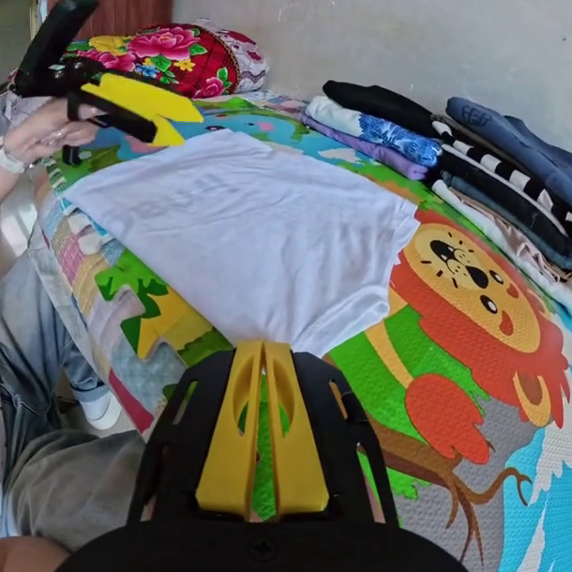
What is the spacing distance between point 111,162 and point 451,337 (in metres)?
0.821

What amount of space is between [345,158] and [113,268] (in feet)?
2.337

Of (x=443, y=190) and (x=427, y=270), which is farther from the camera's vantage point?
(x=443, y=190)

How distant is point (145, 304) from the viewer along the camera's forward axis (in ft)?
0.954

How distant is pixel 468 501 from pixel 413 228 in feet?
1.483

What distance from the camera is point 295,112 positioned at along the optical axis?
115.1 centimetres

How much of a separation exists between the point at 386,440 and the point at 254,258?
0.871 feet

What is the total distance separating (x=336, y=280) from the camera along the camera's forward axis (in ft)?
1.124

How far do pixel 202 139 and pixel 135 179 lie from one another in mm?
252

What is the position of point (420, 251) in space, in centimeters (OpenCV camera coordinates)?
(25.4, -7.4, 47.3)

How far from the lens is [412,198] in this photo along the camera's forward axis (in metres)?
0.667

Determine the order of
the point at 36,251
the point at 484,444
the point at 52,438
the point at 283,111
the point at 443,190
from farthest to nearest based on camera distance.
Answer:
the point at 283,111 → the point at 443,190 → the point at 36,251 → the point at 52,438 → the point at 484,444

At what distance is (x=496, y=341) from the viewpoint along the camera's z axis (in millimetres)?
354

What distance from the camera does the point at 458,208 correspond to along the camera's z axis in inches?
28.02

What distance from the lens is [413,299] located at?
37.3cm

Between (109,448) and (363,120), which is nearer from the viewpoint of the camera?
(109,448)

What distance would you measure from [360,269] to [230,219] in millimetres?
202

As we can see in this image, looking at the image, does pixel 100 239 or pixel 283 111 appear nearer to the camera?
pixel 100 239

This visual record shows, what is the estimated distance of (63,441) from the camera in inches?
13.63

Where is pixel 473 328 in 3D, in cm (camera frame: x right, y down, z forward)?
(29.9, 5.1, 36.0)

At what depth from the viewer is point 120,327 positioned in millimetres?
278

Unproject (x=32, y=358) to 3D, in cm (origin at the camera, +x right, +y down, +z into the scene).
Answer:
(-65.3, 14.6, 46.4)

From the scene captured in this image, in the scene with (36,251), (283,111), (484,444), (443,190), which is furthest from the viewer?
(283,111)
